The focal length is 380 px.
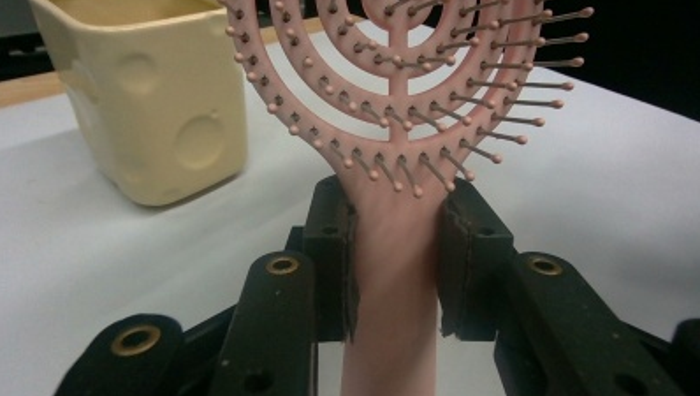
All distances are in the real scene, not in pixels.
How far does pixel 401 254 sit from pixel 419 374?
31 mm

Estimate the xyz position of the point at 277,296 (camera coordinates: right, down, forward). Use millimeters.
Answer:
(-12, 16, 64)

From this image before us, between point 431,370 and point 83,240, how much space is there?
8.15 inches

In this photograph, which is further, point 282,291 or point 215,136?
point 215,136

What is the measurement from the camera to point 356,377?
9.7cm

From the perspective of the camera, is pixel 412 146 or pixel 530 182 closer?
pixel 412 146

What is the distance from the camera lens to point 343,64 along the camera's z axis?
1.445ft

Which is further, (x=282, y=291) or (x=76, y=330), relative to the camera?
(x=76, y=330)

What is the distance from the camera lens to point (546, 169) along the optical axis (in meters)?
0.317

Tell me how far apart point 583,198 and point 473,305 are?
10.53 inches

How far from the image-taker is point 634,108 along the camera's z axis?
0.430 metres

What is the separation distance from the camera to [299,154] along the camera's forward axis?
297 mm

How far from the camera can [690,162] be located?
34.9 cm

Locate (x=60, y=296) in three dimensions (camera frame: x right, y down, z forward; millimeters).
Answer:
(-141, 48, 187)

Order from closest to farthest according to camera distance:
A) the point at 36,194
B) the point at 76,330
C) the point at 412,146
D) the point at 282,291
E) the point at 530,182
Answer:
1. the point at 282,291
2. the point at 412,146
3. the point at 76,330
4. the point at 36,194
5. the point at 530,182

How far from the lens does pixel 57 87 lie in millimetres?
371

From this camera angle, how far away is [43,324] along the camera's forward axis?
17.6cm

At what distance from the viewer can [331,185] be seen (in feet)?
0.318

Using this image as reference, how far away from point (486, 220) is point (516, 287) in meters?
0.016

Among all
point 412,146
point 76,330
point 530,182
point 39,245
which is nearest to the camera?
point 412,146

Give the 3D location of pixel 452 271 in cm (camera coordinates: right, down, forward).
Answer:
(2.2, 1.6, 8.2)

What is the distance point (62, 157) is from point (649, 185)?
1.492 ft

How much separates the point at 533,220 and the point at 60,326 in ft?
0.918
